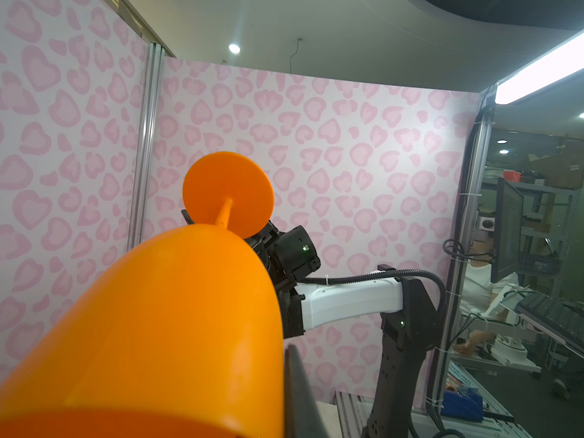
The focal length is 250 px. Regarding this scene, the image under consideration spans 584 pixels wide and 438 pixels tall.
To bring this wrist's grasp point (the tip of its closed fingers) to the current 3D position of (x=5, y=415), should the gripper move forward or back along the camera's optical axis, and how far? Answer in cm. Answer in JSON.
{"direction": "back", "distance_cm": 5.3}

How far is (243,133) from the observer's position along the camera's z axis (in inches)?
31.39

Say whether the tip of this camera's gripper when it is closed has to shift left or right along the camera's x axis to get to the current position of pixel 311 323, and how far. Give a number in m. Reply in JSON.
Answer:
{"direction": "right", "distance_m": 0.035}

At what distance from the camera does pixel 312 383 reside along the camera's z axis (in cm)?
81.6

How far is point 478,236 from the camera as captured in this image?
747mm

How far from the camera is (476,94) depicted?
759 mm

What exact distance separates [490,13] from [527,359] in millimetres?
2248

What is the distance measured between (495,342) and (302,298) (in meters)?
1.335

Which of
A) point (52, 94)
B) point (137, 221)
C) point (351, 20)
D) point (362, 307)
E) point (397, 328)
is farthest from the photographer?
point (351, 20)

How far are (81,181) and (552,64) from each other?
1091mm

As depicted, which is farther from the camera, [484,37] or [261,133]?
[484,37]

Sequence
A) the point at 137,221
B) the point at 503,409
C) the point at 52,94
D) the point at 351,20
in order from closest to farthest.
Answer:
the point at 52,94, the point at 137,221, the point at 503,409, the point at 351,20

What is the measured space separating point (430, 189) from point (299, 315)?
24.49 inches

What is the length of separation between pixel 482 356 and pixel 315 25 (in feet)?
8.050

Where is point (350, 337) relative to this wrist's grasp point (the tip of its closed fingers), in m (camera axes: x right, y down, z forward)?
(0.194, 0.310, 0.715)

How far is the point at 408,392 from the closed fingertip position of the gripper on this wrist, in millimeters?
462

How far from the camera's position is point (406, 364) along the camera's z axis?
0.426 meters

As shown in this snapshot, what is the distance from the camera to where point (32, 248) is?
0.497 m

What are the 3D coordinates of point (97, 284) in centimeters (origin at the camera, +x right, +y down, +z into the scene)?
(-5.6, 1.8, 6.8)

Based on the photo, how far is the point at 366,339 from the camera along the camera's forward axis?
807 millimetres

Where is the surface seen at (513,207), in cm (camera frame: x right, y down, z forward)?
(57.2, -2.8, 66.3)

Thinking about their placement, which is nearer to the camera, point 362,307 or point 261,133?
point 362,307

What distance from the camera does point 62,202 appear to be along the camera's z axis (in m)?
0.550

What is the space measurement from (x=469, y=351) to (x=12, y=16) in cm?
183.9

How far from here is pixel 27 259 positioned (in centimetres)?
48.9

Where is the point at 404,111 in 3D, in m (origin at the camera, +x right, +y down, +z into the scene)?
(0.348, -0.313, 0.781)

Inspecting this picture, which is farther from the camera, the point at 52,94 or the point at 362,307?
the point at 52,94
